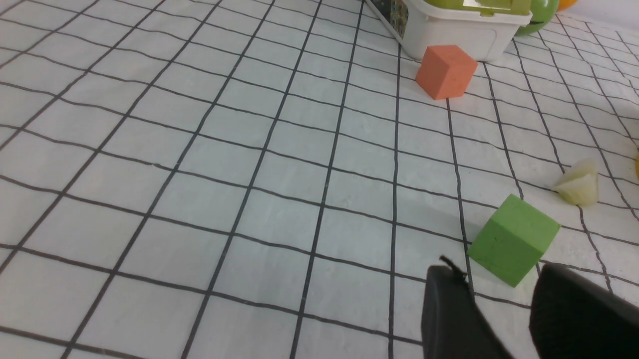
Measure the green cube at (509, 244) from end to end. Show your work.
True span ~ 4.7 cm
Edge pixels: (490, 272), (536, 208)
Apparent span = sqrt((536 - 490)**2 + (272 - 208)**2) = 79 px
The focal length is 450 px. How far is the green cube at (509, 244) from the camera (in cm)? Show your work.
Distance from the camera = focal length * true span / apparent span = 450 * 4.7 / 79 = 26.8 cm
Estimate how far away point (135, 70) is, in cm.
35.2
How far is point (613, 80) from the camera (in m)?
0.545
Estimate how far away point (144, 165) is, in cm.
28.2
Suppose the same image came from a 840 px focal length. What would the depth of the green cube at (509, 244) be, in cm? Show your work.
Distance from the camera = focal length * true span / apparent span = 840 * 4.7 / 79 = 50.0 cm
